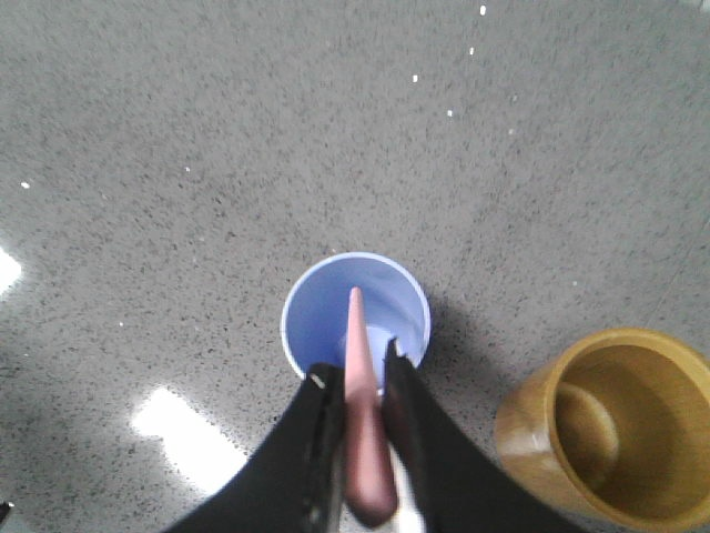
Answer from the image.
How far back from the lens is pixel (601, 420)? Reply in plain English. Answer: Its depth is about 0.331 m.
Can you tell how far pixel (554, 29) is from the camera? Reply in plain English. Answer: 0.479 m.
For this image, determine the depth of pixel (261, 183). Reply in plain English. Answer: Its depth is about 0.444 m.
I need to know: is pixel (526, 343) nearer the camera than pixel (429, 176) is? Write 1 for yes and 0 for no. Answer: 1
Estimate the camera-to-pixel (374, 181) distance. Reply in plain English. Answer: Approximately 0.436 m.
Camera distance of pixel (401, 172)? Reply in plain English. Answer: 0.437 m.
